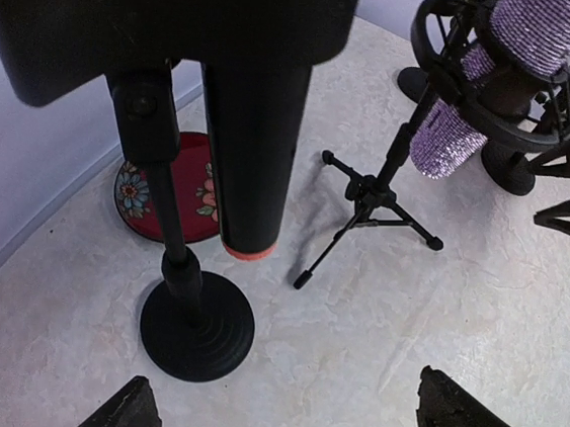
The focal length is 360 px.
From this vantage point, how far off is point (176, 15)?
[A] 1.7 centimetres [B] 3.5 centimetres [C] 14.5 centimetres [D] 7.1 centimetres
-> D
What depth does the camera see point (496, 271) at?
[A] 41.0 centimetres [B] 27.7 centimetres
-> A
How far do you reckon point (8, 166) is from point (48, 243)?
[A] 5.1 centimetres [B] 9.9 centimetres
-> B
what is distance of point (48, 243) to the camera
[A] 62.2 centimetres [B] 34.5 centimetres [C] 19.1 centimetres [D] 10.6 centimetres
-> B
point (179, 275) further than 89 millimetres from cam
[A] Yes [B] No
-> A
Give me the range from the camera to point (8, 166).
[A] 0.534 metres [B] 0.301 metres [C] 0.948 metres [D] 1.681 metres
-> B
